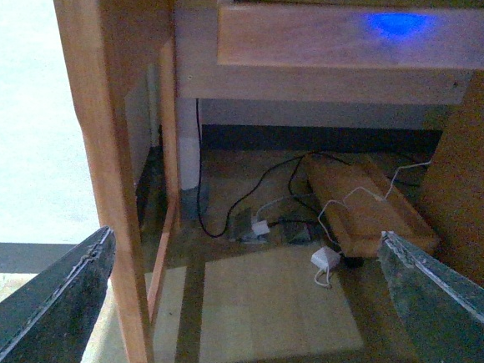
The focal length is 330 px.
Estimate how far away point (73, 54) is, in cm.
28.5
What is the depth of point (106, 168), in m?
0.354
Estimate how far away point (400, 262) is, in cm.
9.0
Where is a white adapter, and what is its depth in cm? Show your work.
Location: (325, 258)
Edge pixels: (317, 251), (335, 266)
Span in pixels = √((335 - 317)² + (266 - 251)²) = 23 px
Actual span ≈ 6.4 cm
Distance = focal length · actual span / span in pixels = 330 · 6.4 / 23 = 91.8 cm
